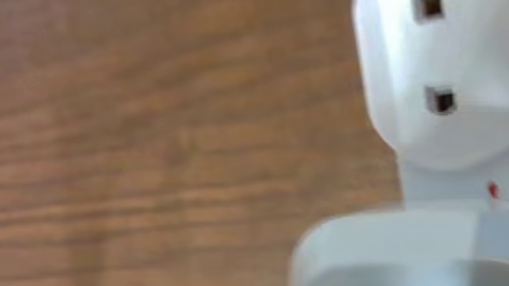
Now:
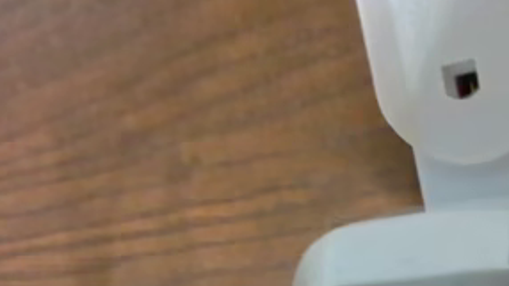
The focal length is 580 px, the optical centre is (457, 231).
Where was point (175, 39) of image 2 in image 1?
[180, 35]
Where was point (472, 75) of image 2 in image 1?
[449, 95]
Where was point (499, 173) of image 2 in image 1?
[468, 178]
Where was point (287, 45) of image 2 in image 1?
[285, 49]
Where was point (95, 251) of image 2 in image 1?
[90, 224]
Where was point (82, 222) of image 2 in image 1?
[79, 197]
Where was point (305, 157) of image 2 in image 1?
[296, 150]
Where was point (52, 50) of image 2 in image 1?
[59, 35]
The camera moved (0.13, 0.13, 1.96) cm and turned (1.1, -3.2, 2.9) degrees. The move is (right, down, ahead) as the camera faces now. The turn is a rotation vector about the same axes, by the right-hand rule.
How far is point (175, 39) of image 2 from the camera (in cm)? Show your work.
In image 1: (180, 35)
Lens distortion: small
With the camera's turn undone = (180, 35) rotated by (-1.1, 3.2, -2.9) degrees = (211, 65)
Shift in x = 211 - 175 = 36 px
Pixels from centre = 211 - 457 = -246 px
Depth = (focal length * move right - pixels from centre * move ahead) / shift = (580 * 0.13 - (-246) * 1.96) / 36 = (75.4 - (-482.16)) / 36 = 557.56 / 36 = 15.5 cm
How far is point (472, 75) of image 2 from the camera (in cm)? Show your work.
In image 1: (449, 95)
Lens distortion: small
With the camera's turn undone = (449, 95) rotated by (-1.1, 3.2, -2.9) degrees = (475, 106)
Shift in y = 106 - 75 = 31 px
Pixels from centre = 106 - 231 = -125 px
Depth = (focal length * move down - pixels from centre * move ahead) / shift = (580 * 0.13 - (-125) * 1.96) / 31 = (75.4 - (-245)) / 31 = 320.4 / 31 = 10.3 cm
